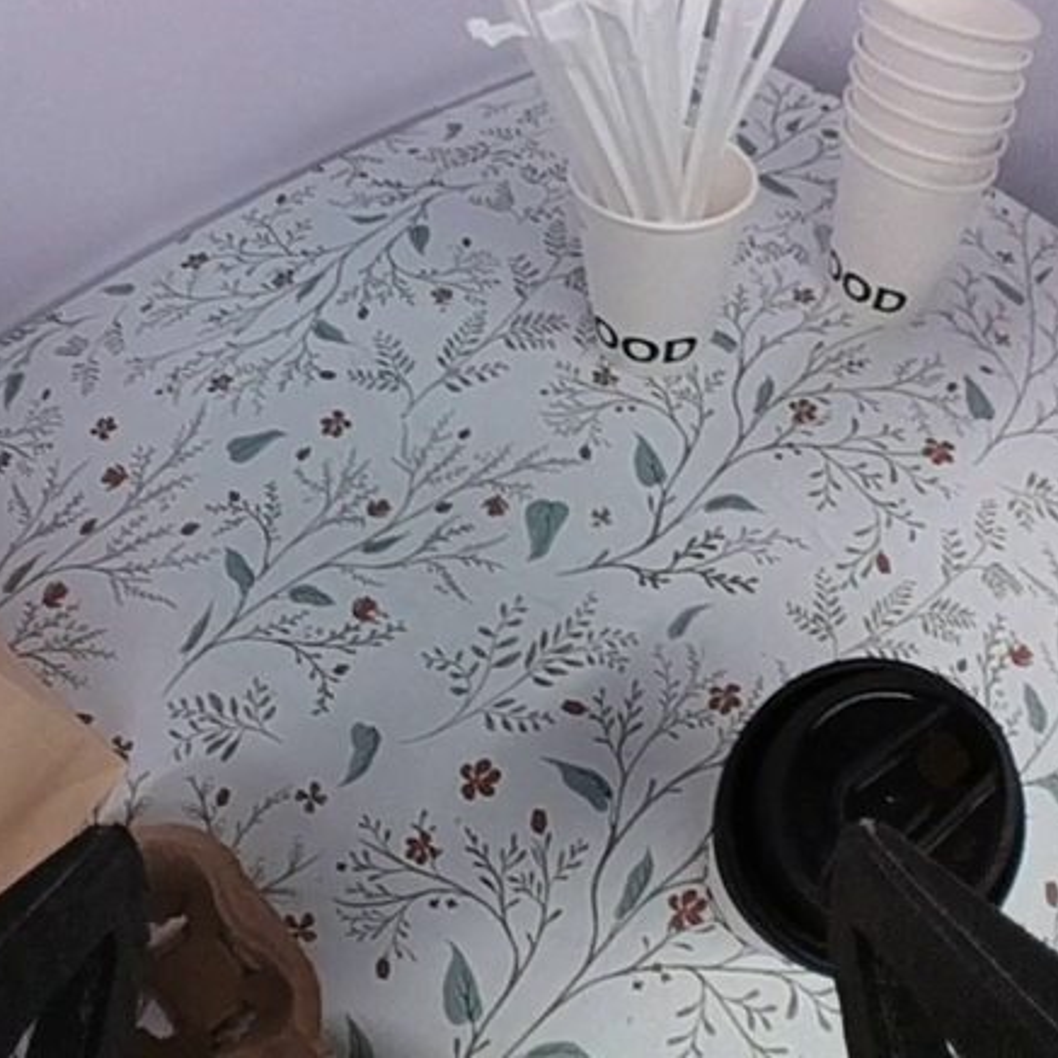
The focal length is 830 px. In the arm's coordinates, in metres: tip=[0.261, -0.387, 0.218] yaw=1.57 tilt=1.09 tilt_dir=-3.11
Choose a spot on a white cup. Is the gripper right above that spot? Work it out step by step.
White cup: pixel (654, 272)
Spot straight below the gripper: (522, 958)
Gap right in the picture ≈ 0.067 m
Gap up in the picture ≈ 0.269 m
Picture right, in the arm's axes = (cos(yaw), sin(yaw)) = (cos(1.57), sin(1.57)) = (0.001, 1.000)
Picture up, in the arm's axes = (-sin(yaw), cos(yaw)) = (-1.000, 0.001)
Move = gap right × picture right + gap up × picture up = 0.067 × (0.001, 1.000) + 0.269 × (-1.000, 0.001) = (-0.269, 0.067) m
New position = tip + move = (0.261, -0.387) + (-0.269, 0.067) = (-0.008, -0.320) m
Distance to move = √((-0.269)² + 0.067²) = 0.277 m
Lined up (within 0.02 m)? 0.277 ≥ 0.02, so no
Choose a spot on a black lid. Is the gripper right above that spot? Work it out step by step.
Black lid: pixel (865, 737)
Spot straight below the gripper: (522, 958)
Gap right in the picture ≈ 0.092 m
Gap up in the picture ≈ 0.044 m
Picture right, in the arm's axes = (cos(yaw), sin(yaw)) = (cos(1.57), sin(1.57)) = (0.001, 1.000)
Picture up, in the arm's axes = (-sin(yaw), cos(yaw)) = (-1.000, 0.001)
Move = gap right × picture right + gap up × picture up = 0.092 × (0.001, 1.000) + 0.044 × (-1.000, 0.001) = (-0.044, 0.092) m
New position = tip + move = (0.261, -0.387) + (-0.044, 0.092) = (0.217, -0.295) m
Distance to move = √((-0.044)² + 0.092²) = 0.102 m
Lined up (within 0.02 m)? 0.102 ≥ 0.02, so no
